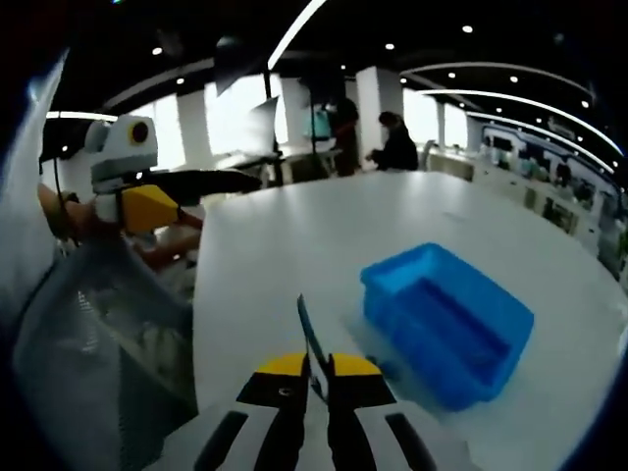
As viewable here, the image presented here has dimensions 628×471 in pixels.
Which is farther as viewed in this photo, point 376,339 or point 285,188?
point 285,188

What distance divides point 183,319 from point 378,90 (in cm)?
426.4

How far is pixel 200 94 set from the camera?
9.174 feet

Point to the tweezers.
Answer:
(309, 334)

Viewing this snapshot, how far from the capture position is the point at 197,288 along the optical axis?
26.8 cm

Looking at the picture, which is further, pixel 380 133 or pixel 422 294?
pixel 380 133

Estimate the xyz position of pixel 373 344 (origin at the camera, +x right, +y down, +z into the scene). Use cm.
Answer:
(5.6, 9.3, 18.6)

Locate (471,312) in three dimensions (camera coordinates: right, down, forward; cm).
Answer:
(18.2, 7.2, 18.7)

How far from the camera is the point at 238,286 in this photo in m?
0.273

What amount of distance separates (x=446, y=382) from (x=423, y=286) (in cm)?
14.3

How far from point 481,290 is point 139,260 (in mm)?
402

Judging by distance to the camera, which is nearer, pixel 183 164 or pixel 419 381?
pixel 419 381

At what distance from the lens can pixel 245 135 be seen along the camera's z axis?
2.918 feet

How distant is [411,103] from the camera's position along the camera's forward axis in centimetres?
380.6

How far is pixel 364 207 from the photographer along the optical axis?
1.638 feet

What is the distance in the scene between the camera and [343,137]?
2272 millimetres

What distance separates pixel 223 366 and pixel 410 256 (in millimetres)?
237

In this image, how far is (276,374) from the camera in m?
0.075
